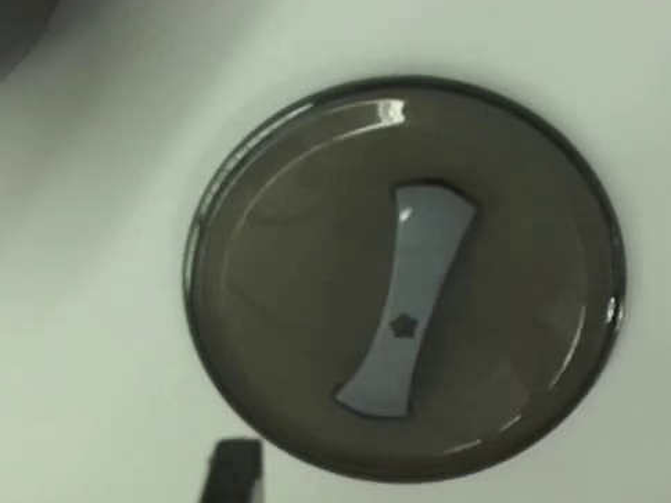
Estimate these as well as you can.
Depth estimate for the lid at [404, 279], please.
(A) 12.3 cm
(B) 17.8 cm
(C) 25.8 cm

(C)

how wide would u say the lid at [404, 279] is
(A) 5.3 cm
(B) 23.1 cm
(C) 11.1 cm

(C)

